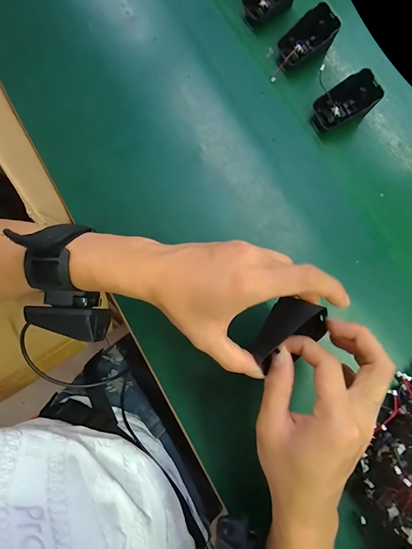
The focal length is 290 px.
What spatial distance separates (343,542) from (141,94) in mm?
550

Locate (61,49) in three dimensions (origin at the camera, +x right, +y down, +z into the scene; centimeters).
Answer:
(-19.5, -30.3, 39.3)

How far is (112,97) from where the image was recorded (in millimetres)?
368

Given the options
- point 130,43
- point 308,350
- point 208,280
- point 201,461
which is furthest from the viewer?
point 130,43

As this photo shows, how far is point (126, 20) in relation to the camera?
38.7 cm

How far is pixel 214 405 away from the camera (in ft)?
1.05

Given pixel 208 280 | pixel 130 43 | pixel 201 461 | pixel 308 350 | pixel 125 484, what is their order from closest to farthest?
pixel 208 280
pixel 308 350
pixel 201 461
pixel 125 484
pixel 130 43

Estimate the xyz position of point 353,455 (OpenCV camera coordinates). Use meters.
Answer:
(0.096, 0.118, 0.190)

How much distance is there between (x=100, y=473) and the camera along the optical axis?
0.32 meters

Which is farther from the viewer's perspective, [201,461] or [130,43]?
[130,43]

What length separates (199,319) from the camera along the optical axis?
206mm

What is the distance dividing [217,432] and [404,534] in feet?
0.59

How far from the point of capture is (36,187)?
1.129 ft

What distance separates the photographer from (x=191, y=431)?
1.032 ft

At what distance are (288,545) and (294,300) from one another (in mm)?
178

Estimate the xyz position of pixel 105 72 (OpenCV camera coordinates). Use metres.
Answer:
(-0.129, -0.258, 0.372)

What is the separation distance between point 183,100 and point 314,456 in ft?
1.29

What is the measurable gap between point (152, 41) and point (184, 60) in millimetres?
50

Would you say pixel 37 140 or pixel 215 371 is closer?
pixel 215 371

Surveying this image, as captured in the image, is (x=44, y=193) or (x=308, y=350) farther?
(x=44, y=193)

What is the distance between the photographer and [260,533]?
257 mm

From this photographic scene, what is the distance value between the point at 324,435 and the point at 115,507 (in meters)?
0.26

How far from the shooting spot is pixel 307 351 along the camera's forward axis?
218 mm
